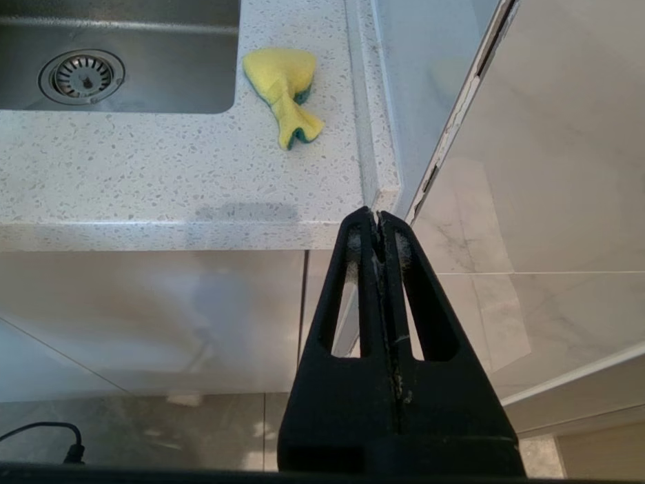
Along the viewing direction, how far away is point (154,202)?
Approx. 294 mm

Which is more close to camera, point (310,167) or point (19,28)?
Point (310,167)

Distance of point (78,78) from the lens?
Approx. 643 mm

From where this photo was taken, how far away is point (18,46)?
Approx. 665 mm

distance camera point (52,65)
Approx. 651 mm

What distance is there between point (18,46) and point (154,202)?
Approx. 568 mm

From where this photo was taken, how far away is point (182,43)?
Approx. 692 mm

